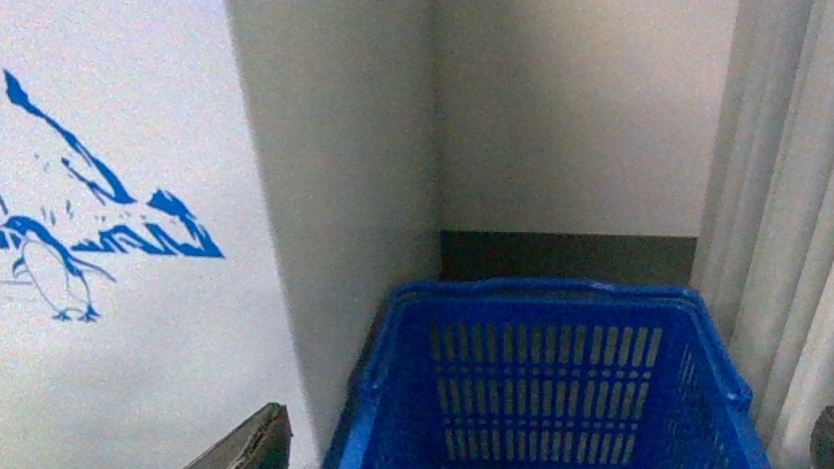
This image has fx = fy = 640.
[INFO] gap fingertips the penguin graphic at [58, 273]: 43 cm.
